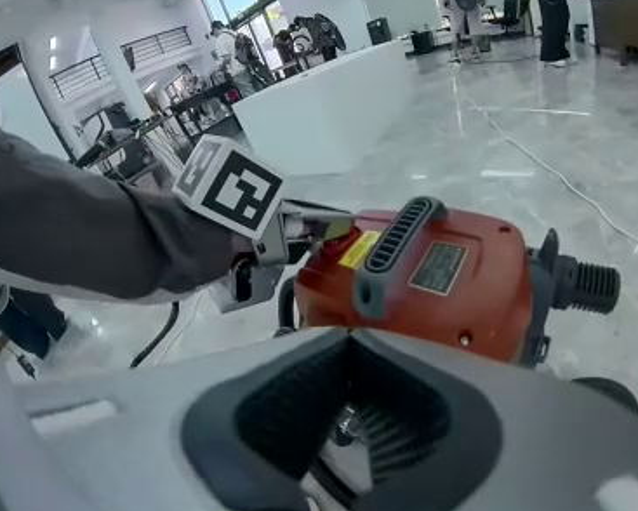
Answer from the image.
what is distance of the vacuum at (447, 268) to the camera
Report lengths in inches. Roughly 8.9 inches
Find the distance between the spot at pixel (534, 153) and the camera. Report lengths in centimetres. Roughly 86.9 centimetres
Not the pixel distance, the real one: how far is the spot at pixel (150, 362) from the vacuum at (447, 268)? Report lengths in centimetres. Roughly 115.5 centimetres
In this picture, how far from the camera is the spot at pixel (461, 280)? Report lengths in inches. Roughly 8.3 inches
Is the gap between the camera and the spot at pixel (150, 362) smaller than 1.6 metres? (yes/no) Yes
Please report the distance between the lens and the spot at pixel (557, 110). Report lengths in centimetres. Roughly 100.9 centimetres
